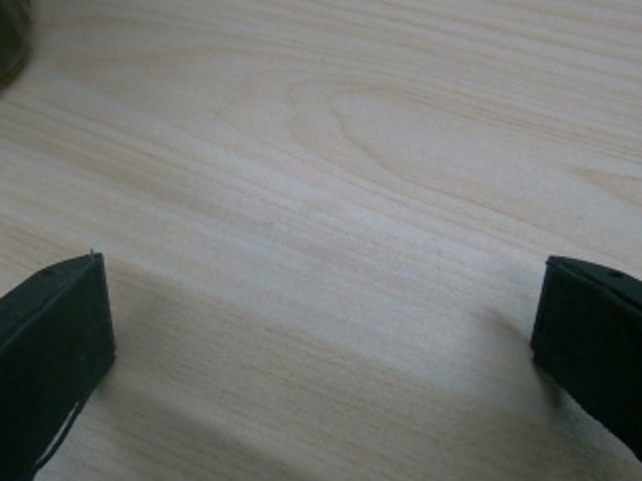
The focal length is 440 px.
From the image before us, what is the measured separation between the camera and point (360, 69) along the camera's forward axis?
0.137m

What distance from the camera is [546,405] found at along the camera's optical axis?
9.5cm

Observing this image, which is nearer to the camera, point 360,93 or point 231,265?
point 231,265

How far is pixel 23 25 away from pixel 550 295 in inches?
6.59

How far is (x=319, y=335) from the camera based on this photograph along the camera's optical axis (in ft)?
0.320

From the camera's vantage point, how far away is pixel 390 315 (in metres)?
0.101

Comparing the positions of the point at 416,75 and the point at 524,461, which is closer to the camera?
the point at 524,461

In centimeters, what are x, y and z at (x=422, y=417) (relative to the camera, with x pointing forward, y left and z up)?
(9.1, -2.1, -3.6)

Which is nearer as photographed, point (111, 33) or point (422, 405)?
point (422, 405)

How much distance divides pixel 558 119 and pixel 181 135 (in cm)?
10.9

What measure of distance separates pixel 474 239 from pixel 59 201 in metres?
0.107

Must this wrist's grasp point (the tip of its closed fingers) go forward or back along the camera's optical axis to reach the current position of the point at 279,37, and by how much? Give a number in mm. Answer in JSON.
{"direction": "forward", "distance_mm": 29}

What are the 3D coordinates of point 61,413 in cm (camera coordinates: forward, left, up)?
(6.4, 4.0, -2.7)

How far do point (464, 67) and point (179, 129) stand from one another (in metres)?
0.090

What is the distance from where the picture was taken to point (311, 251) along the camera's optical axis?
0.351 feet

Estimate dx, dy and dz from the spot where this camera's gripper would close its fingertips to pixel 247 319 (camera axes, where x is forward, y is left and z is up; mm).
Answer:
(-15, 15, -12)

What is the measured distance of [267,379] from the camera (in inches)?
3.64

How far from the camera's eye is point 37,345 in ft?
0.190

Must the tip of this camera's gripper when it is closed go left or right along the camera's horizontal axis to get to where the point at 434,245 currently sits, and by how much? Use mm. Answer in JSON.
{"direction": "right", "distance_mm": 29}

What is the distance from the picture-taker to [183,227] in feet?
0.353

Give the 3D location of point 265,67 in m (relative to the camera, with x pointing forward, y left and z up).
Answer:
(0.135, 0.017, 0.054)

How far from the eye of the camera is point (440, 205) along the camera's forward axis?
0.380ft

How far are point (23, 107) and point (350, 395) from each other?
0.402 ft

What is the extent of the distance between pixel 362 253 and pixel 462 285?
0.024 m

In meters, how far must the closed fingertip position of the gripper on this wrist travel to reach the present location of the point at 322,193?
0.019
